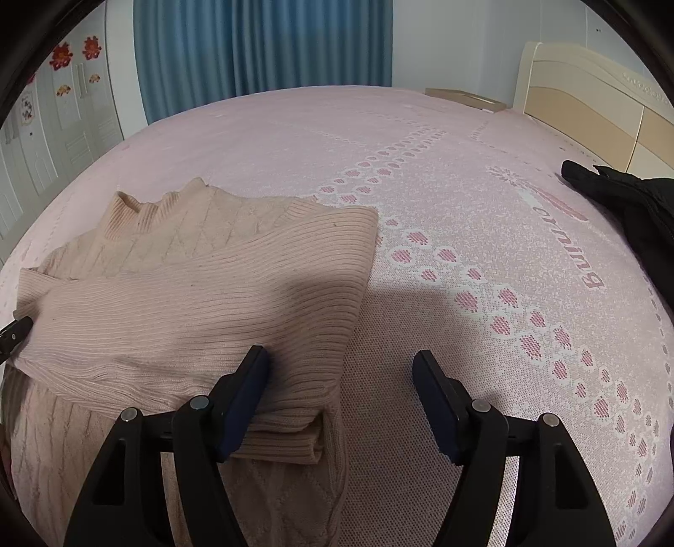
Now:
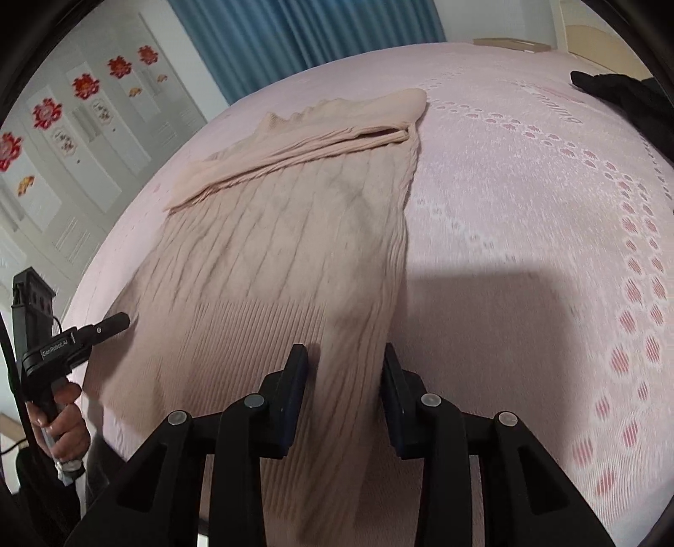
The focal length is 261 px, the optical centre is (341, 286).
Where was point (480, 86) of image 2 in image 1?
[461, 186]
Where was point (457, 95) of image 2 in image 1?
[431, 211]
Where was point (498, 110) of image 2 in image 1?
[508, 273]
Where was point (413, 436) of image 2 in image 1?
on the gripper
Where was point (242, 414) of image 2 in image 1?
on the gripper
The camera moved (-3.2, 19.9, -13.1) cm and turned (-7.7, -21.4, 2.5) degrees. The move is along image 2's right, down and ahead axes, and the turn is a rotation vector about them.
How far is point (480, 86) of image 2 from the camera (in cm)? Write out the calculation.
Same point in image 1: (461, 186)
Lens distortion: too large to triangulate
Depth by eye ~ 30.2 cm
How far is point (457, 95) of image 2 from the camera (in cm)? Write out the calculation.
Same point in image 1: (431, 211)
Lens distortion: too large to triangulate
Depth by eye ~ 29.1 cm
